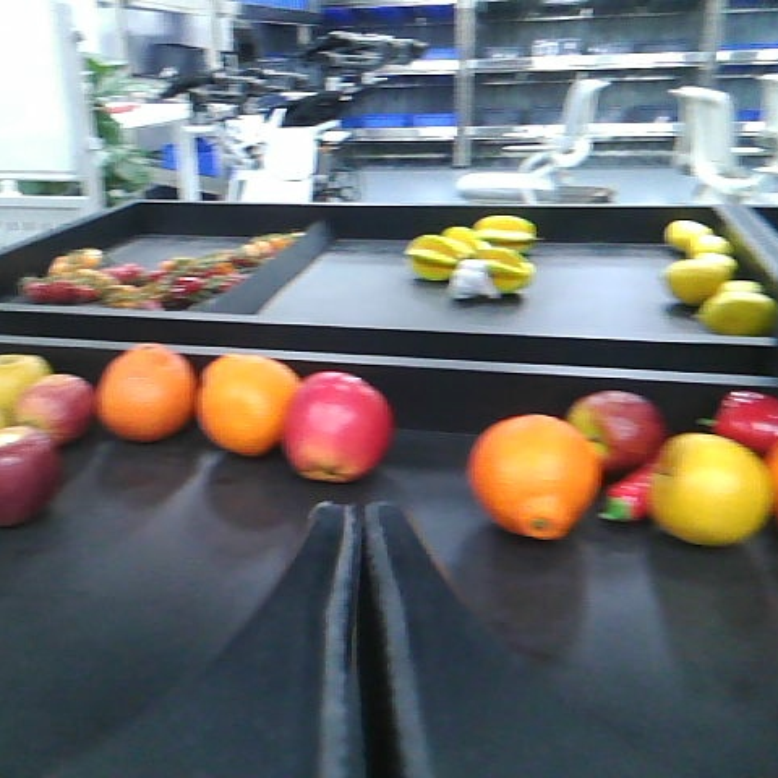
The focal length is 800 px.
Operator: To push the dark red apple at (337,430) toward the freer red apple at (626,428), which side of the dark red apple at (337,430) does my hand go on, left or right, from the camera's view?
Robot: left
Operator: In this photo, which edge of the freer red apple at (626,428) faces toward the dark red apple at (337,430): left or right?
Robot: left
